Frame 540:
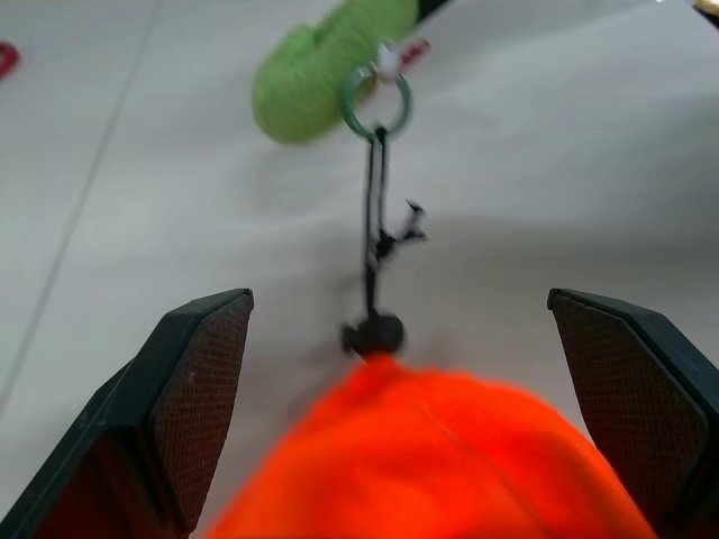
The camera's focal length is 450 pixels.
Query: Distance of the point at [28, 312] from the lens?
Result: 8.8 inches
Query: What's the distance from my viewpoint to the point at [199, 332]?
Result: 2.9 inches
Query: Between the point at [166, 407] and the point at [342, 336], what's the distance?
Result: 4.4 inches
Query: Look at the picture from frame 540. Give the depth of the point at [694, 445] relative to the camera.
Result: 2.4 inches
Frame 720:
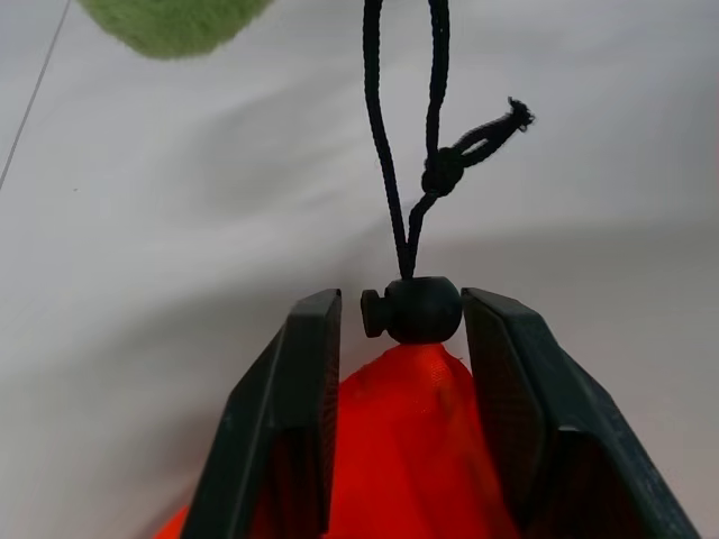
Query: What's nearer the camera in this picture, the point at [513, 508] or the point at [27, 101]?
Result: the point at [513, 508]
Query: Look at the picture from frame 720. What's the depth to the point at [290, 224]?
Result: 6.3 inches
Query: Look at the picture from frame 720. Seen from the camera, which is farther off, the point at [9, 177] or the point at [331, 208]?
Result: the point at [9, 177]
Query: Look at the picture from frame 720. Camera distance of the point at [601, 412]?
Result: 2.5 inches
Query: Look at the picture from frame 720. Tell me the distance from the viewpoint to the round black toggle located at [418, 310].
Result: 4.0 inches
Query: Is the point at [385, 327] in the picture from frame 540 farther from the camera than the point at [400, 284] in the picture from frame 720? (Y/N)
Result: Y
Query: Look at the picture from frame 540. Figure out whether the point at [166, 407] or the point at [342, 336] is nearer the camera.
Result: the point at [166, 407]
